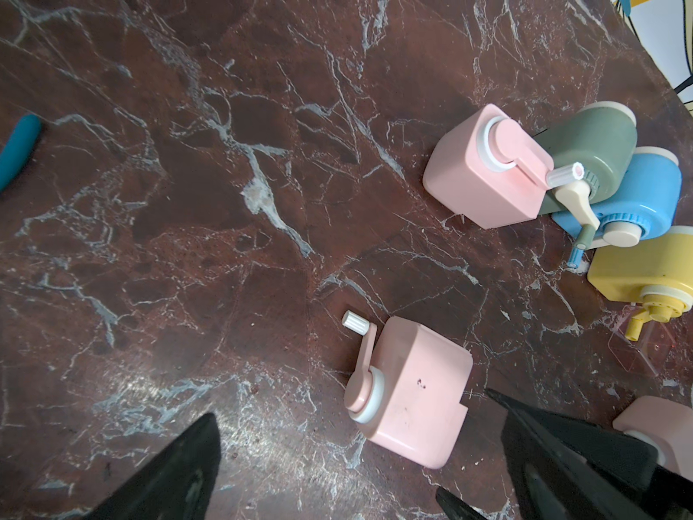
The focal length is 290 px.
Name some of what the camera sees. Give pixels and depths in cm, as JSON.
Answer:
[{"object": "yellow sharpener", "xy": [654, 265], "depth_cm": 26.0}]

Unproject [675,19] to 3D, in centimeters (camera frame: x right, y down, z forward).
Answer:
(43.4, -29.7, 35.5)

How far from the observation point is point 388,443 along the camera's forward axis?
18.4cm

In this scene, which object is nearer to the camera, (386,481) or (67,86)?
(67,86)

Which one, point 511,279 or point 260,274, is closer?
point 260,274

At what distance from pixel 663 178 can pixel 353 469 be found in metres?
0.344

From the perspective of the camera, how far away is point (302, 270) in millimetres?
226

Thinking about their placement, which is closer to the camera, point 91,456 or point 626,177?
point 91,456

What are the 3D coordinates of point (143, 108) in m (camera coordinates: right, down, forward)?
(-0.134, -0.094, 0.200)

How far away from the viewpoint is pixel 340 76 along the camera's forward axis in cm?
24.1

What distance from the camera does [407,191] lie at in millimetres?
255

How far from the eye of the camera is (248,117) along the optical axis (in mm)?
219

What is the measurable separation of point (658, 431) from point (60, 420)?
50.2 cm

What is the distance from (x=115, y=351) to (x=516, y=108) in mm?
395

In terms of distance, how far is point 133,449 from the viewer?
0.191m

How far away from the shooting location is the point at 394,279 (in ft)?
0.812

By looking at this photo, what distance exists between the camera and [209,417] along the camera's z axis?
93mm

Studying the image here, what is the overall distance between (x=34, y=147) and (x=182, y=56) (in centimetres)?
10.3
